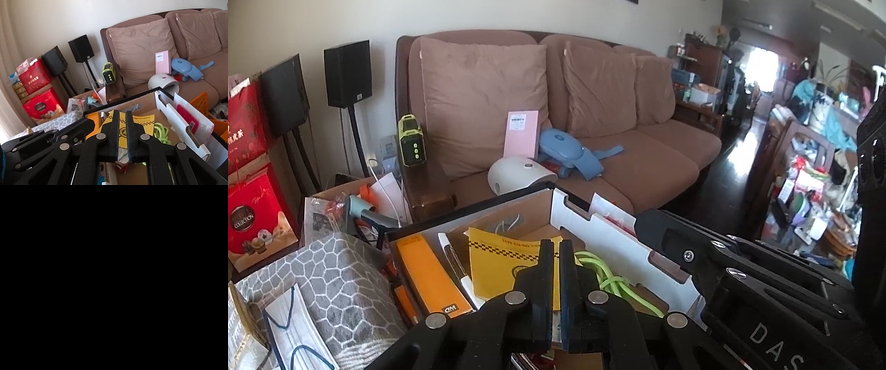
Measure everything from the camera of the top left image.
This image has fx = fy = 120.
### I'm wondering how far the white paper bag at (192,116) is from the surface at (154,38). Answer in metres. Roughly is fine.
0.81 m

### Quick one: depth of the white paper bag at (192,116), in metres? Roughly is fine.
0.24 m

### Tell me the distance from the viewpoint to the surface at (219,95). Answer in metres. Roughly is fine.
0.56 m

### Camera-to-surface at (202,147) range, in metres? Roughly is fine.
0.14 m

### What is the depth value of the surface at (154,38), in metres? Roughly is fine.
0.85 m

